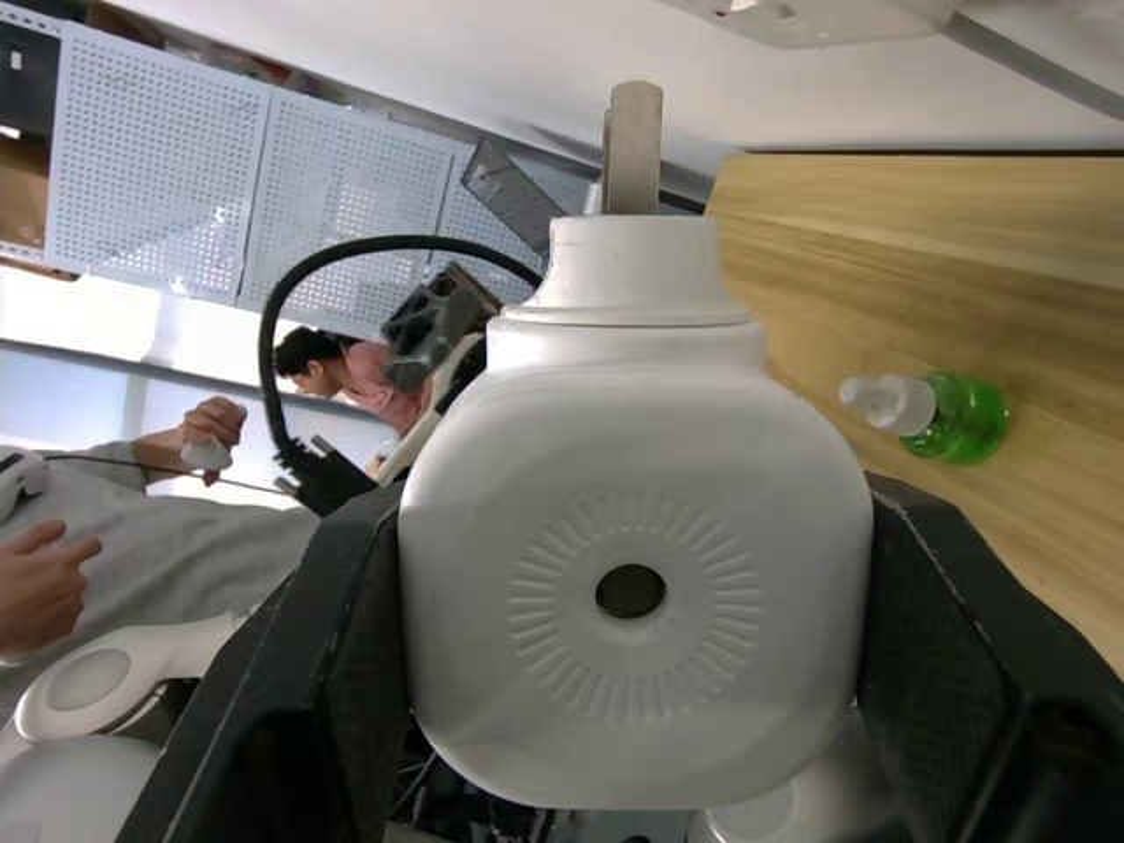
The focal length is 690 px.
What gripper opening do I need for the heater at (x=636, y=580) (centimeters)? approximately 5.5 cm
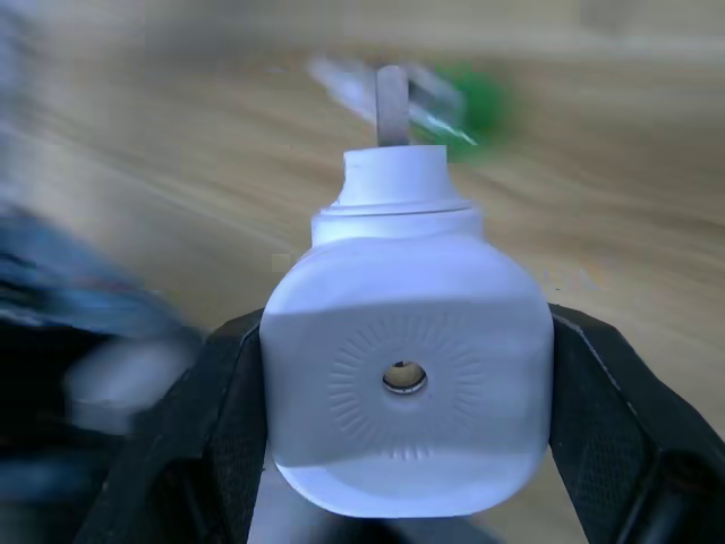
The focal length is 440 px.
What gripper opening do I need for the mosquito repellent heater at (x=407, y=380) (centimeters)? approximately 5.0 cm
